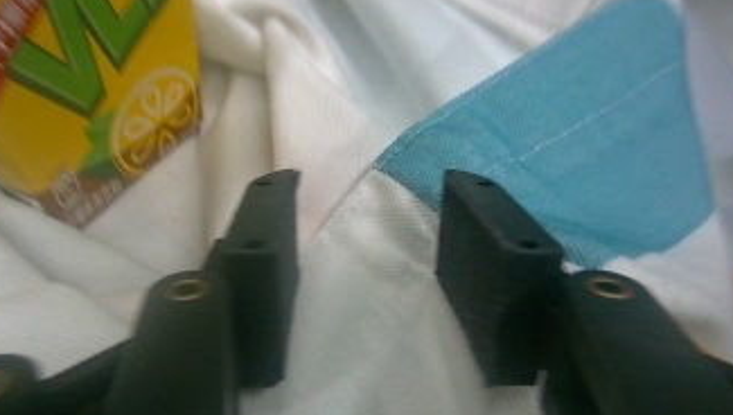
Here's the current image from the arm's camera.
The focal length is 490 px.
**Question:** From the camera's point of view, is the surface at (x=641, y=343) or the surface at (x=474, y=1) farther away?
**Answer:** the surface at (x=474, y=1)

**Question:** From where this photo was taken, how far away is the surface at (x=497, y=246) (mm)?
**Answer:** 81 mm

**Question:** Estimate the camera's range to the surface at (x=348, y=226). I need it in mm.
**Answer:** 104 mm

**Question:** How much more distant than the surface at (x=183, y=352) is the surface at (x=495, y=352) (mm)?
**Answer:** 25 mm

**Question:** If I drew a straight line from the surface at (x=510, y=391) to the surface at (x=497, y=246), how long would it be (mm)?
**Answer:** 26 mm

